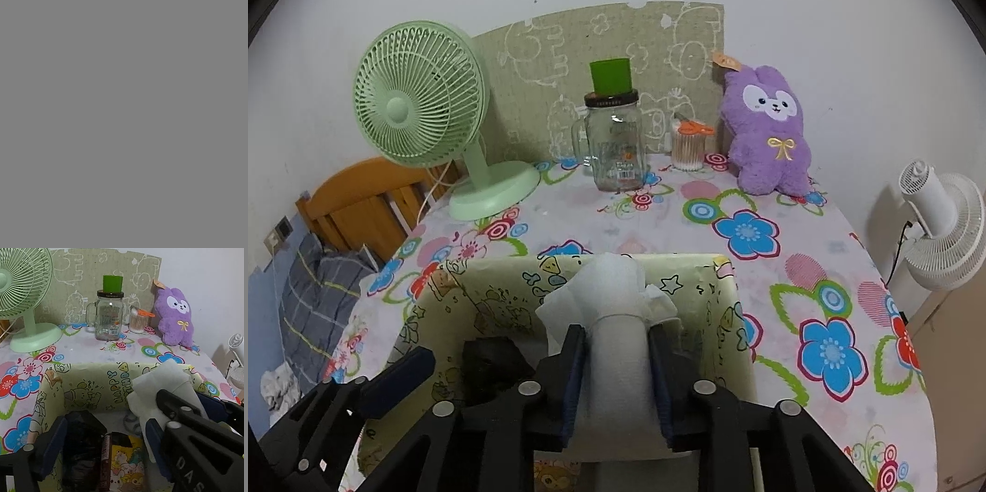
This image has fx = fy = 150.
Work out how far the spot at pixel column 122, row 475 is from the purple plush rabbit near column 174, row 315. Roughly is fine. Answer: roughly 18 inches
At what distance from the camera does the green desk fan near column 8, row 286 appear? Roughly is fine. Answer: roughly 7 inches
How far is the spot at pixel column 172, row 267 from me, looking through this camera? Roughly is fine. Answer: roughly 17 inches
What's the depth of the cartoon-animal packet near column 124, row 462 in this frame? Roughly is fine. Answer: roughly 5 inches
